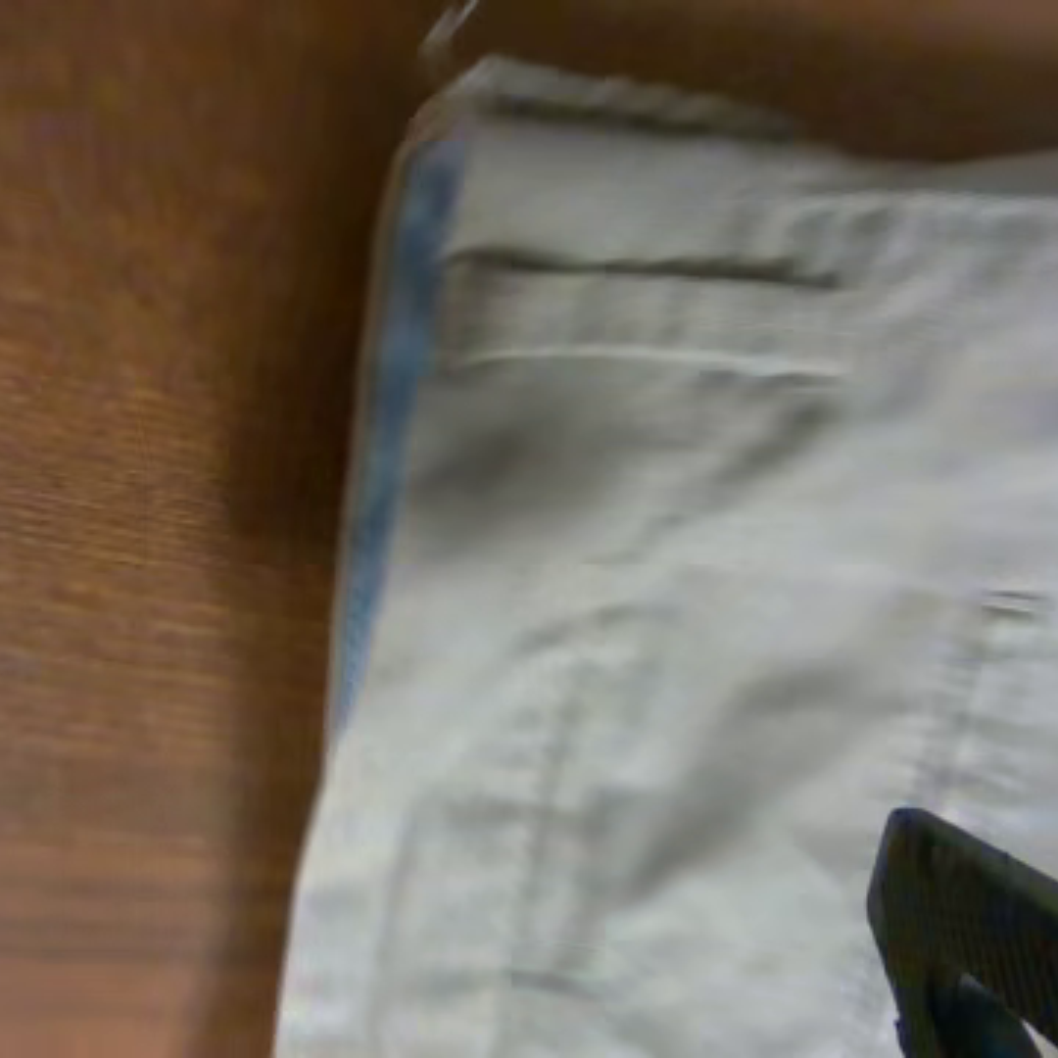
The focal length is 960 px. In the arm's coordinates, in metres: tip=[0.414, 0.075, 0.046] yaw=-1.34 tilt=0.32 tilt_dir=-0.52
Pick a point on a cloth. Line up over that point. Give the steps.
Cloth: pixel (780, 371)
Going straight down, the gripper lands at: (344, 699)
Offset right in the picture ≈ 0.061 m
Offset up in the picture ≈ 0.047 m
Picture right, in the arm's axes = (cos(yaw), sin(yaw)) = (cos(-1.34), sin(-1.34)) = (0.229, -0.973)
Picture up, in the arm's axes = (-sin(yaw), cos(yaw)) = (0.973, 0.229)
Move = offset right × picture right + offset up × picture up = 0.061 × (0.229, -0.973) + 0.047 × (0.973, 0.229) = (0.060, -0.049) m
New position = tip + move = (0.414, 0.075) + (0.060, -0.049) = (0.474, 0.026) m
Length of the move = √(0.060² + (-0.049)²) = 0.077 m
Lined up to begin with (within 0.02 m)? 0.077 ≥ 0.02, so no
